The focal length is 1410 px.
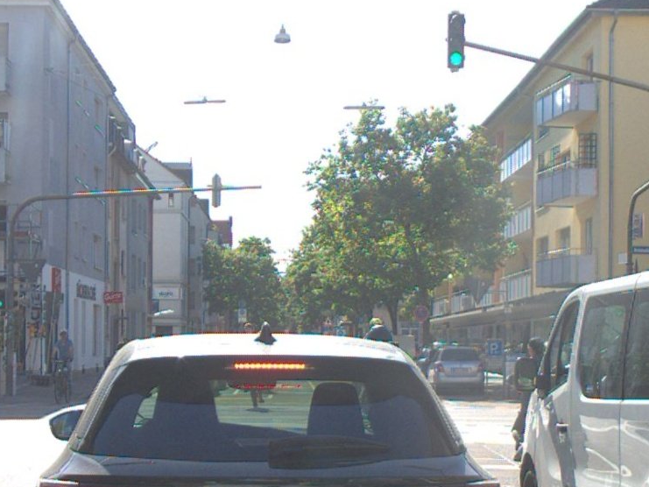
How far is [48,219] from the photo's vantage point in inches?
1874

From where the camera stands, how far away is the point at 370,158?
183 ft

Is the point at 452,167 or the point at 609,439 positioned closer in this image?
the point at 609,439

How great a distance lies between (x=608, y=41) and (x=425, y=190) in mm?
8761

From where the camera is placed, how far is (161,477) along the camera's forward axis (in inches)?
180

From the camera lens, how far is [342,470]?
15.0ft

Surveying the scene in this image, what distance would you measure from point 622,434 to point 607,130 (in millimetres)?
40750

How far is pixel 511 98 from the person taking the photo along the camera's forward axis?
6373 cm

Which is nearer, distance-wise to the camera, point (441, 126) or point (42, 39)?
point (42, 39)

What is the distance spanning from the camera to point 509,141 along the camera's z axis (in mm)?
69075

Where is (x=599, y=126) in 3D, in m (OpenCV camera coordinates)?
(9.21, -3.71, 47.85)

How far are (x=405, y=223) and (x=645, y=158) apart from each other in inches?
500

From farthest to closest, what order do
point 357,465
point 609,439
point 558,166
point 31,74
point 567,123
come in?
point 558,166, point 567,123, point 31,74, point 609,439, point 357,465

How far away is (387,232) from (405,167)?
2643 millimetres

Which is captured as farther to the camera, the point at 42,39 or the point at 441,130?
the point at 441,130

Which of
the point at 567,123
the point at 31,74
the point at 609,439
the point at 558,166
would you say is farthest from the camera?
the point at 558,166

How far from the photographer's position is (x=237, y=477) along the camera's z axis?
176 inches

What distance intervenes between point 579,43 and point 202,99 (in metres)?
14.0

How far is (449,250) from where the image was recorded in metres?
60.0

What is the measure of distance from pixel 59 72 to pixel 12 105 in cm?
365

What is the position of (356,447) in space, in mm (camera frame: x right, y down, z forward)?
(107, 639, 4631)

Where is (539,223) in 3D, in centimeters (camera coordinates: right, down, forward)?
(889, -78, 5865)

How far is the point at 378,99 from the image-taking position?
57491mm
